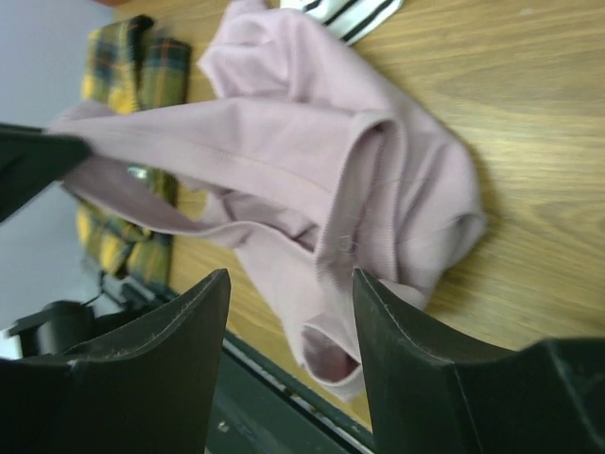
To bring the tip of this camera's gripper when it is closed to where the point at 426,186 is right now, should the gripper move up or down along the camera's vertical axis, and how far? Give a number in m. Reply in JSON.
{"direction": "up", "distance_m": 0.044}

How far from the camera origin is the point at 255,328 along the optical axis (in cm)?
36.9

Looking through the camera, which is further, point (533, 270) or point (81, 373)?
point (533, 270)

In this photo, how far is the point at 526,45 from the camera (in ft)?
0.67

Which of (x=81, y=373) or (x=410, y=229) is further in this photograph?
(x=410, y=229)

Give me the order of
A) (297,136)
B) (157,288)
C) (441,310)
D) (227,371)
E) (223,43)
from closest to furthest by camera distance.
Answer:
(441,310)
(297,136)
(223,43)
(227,371)
(157,288)

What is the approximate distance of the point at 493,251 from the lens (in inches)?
8.60

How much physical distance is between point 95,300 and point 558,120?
709mm

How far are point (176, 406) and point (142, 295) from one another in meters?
0.49

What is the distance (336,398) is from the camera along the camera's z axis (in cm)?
30.3

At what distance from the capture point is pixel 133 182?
11.27 inches

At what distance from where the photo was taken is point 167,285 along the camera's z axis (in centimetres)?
48.6

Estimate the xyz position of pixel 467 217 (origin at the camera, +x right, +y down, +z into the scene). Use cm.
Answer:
(8.8, -0.6, 20.0)

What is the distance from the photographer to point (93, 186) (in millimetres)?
265

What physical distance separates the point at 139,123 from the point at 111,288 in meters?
0.43

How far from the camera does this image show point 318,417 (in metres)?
0.32

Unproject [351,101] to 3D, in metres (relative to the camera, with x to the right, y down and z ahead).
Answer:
(0.030, -0.084, 0.244)

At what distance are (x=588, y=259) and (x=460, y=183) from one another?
7.4 centimetres

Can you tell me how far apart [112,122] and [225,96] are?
0.333 feet

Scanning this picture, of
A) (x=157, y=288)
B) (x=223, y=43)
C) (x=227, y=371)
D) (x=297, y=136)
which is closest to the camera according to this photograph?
(x=297, y=136)

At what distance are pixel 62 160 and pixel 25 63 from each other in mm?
470

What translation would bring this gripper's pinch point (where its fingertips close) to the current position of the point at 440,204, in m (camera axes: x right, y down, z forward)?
(0.082, -0.033, 0.058)

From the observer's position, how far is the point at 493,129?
0.22 meters

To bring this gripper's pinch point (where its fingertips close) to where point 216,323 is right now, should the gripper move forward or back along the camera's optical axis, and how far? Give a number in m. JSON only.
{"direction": "back", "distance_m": 0.022}

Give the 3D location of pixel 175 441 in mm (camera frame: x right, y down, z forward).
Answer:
(-31, 51, 88)

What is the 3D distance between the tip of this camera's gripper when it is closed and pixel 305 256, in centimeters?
13.1

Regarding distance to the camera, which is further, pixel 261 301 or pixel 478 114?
pixel 261 301
